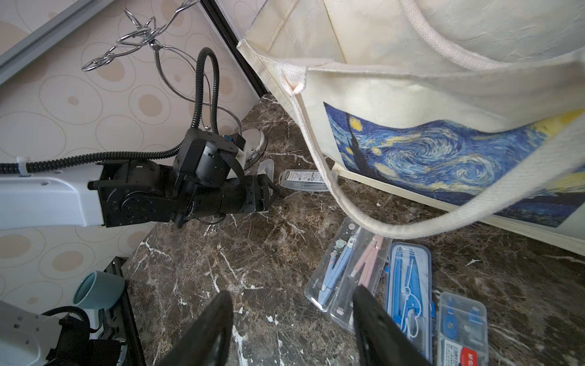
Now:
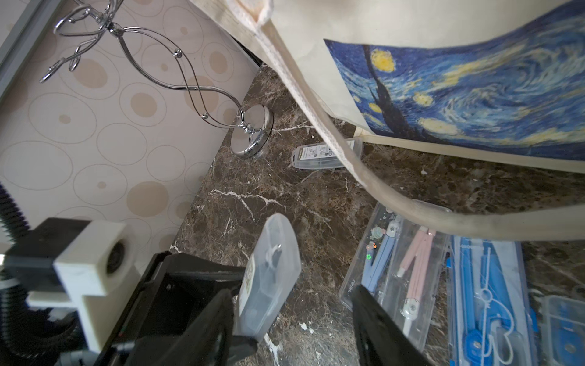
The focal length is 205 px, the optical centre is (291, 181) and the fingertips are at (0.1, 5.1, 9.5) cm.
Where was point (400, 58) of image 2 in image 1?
[365, 125]
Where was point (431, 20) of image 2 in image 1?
[379, 112]
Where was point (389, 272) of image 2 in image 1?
[345, 273]
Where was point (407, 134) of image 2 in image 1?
[368, 172]
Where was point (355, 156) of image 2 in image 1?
[335, 185]
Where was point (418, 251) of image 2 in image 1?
[367, 258]
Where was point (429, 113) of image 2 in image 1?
[379, 160]
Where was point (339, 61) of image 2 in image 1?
[330, 116]
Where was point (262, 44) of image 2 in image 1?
[292, 102]
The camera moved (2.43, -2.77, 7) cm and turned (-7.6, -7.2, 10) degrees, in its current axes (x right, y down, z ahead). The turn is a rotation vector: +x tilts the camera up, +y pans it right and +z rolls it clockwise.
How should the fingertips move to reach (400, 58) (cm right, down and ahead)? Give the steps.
In image 1: (365, 125)
Lens distortion: small, but non-square pixels can throw off triangulation
Depth by eye ≈ 11.6 cm
Right of the camera ≈ 6.2 cm
Down from the camera ≈ -6.5 cm
Offset = (right, down, depth) - fingertips = (6.2, -6.5, 11.6) - (0.1, 5.1, 9.5) = (6.1, -11.6, 2.1) cm
Would closing now pinch that exact spot? no
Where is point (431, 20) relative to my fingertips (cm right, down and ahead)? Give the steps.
In image 1: (379, 112)
Lens distortion: small
Without the rotation = (379, 112) rotated by (7.6, 7.2, -10) degrees = (400, 56)
Disparity in y = 56 - 20 = 36 px
Pixels from centre = 56 - 181 = -125 px
Depth = (focal length · move down - pixels from centre · move ahead) / disparity = (205 · (-2.77) - (-125) · 7) / 36 = (-567.85 - (-875)) / 36 = 307.15 / 36 = 8.5 cm
Right of the camera ≈ 5.9 cm
Down from the camera ≈ -6.3 cm
Offset = (right, down, depth) - fingertips = (5.9, -6.3, 8.5) - (0.1, 5.1, 9.5) = (5.8, -11.4, -1.0) cm
Would closing now pinch that exact spot? no
